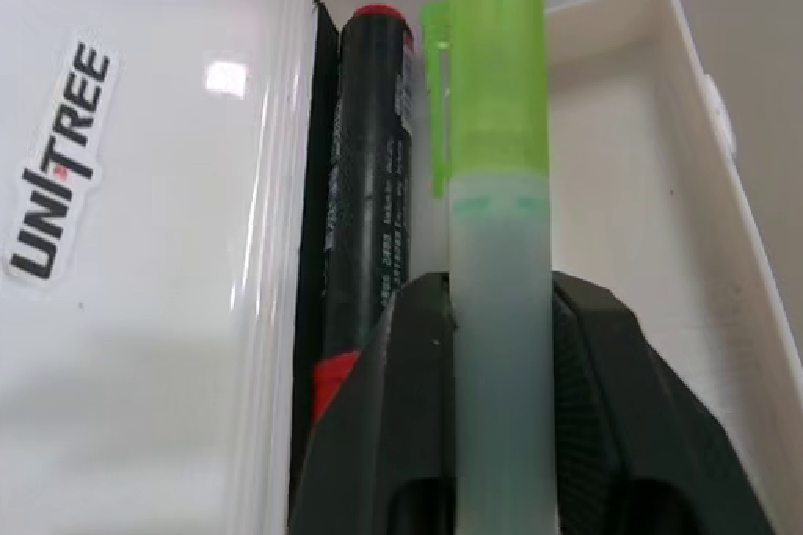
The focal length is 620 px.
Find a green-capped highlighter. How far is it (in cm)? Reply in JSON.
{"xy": [490, 24], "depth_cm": 9.7}
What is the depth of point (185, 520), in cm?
10.1
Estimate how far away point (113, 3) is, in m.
0.134
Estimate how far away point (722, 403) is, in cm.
10.2
